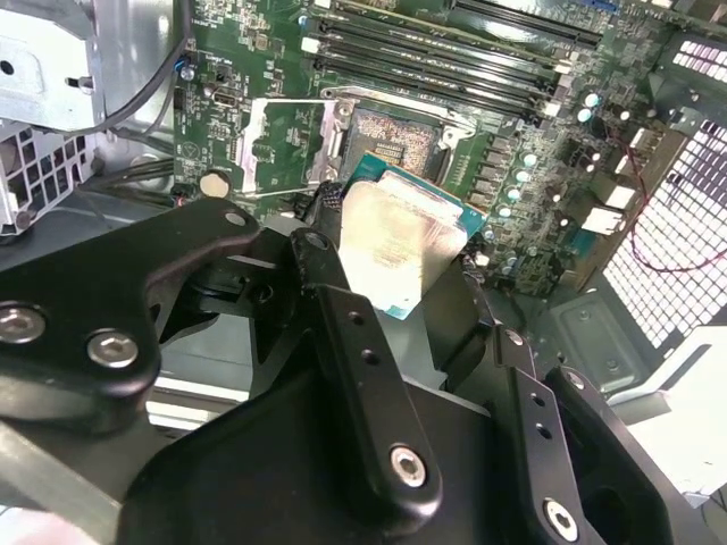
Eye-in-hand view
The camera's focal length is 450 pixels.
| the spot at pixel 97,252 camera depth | 7.7 centimeters |
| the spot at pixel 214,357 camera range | 24.3 centimeters |
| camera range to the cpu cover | 30.2 centimeters |
